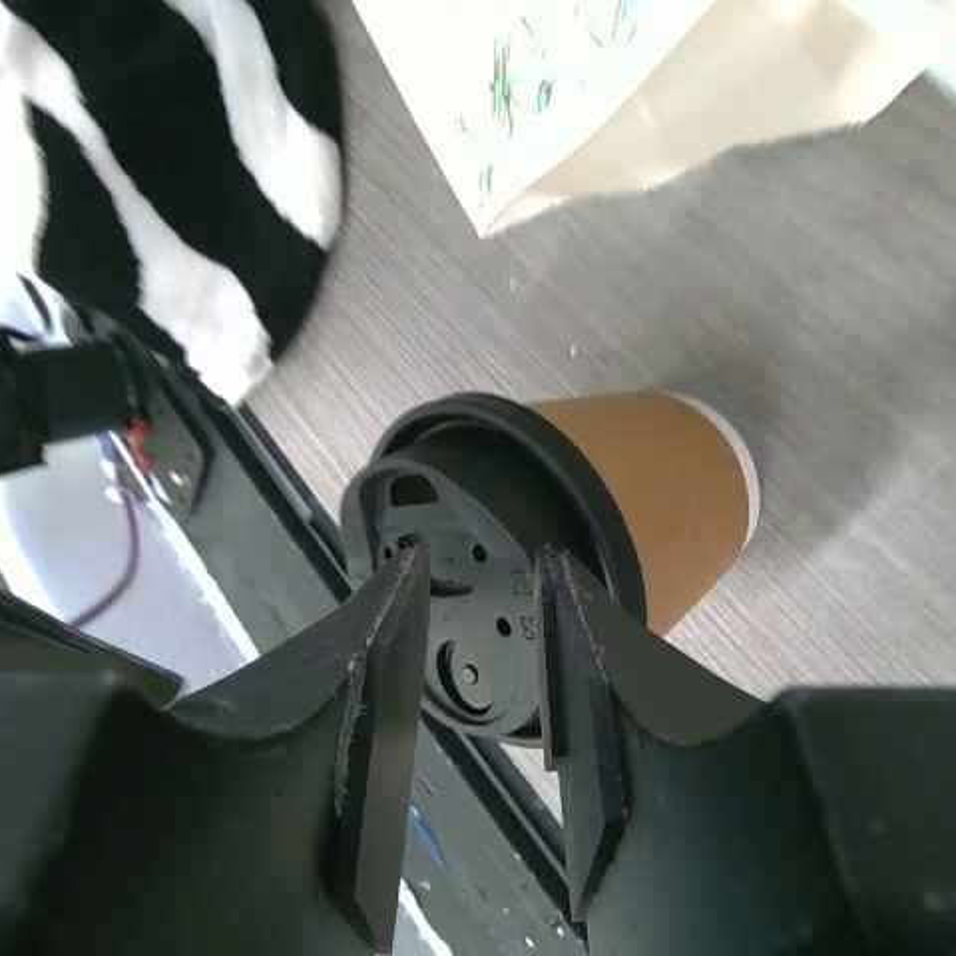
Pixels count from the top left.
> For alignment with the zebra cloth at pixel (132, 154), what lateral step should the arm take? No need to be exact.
left 14 centimetres
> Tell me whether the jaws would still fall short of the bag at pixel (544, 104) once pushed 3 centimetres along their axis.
yes
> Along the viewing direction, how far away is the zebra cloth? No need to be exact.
approx. 29 centimetres
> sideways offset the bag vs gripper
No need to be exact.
right 1 centimetre
